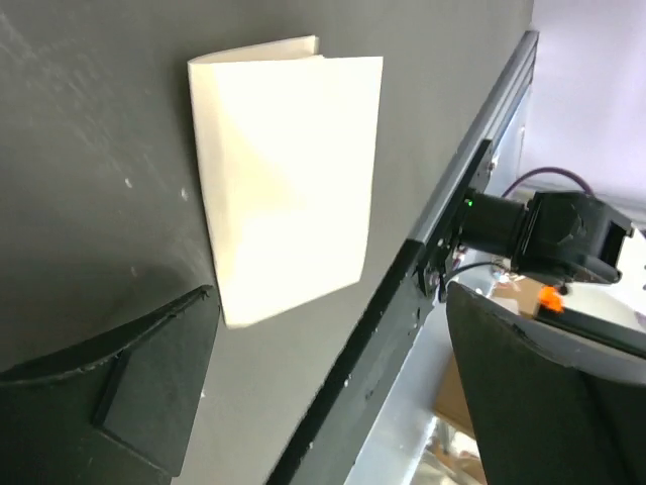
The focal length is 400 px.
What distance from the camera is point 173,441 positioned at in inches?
4.24

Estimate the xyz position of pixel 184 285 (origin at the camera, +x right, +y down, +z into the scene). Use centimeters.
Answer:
(-5.3, 1.6, 14.6)

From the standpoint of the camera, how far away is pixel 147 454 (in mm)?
94

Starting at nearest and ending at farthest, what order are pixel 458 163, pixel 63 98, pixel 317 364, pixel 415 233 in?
1. pixel 63 98
2. pixel 317 364
3. pixel 415 233
4. pixel 458 163

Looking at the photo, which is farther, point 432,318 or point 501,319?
point 432,318

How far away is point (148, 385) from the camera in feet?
0.309

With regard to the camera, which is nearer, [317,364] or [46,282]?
[46,282]

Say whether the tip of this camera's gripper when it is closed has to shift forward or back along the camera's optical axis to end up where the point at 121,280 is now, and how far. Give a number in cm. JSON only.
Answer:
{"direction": "back", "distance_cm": 2.6}

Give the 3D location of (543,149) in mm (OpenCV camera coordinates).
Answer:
(380, -166, 690)

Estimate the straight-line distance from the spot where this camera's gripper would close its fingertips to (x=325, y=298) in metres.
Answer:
0.097

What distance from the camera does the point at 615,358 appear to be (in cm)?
8.0

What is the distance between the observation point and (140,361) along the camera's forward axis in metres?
0.090

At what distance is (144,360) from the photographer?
0.303 feet

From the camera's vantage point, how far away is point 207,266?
0.153 metres

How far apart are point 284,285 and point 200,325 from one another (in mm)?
58

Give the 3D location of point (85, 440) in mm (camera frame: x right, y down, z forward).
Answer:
(-44, 36, 70)

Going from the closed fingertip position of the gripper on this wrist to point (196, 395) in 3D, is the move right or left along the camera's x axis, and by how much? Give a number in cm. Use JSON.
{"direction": "left", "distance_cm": 4.3}

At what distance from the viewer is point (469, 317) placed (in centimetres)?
12.4

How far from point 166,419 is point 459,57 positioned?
1.075ft

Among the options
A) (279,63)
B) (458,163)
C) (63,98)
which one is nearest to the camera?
(63,98)

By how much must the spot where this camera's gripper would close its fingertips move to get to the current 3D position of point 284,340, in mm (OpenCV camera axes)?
(-25, 34, 69)

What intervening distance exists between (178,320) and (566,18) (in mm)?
626

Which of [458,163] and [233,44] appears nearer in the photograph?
[233,44]

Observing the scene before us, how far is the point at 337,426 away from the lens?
32.9cm

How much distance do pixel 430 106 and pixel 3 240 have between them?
0.276 meters

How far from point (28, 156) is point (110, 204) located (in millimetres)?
24

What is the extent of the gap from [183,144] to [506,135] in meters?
0.535
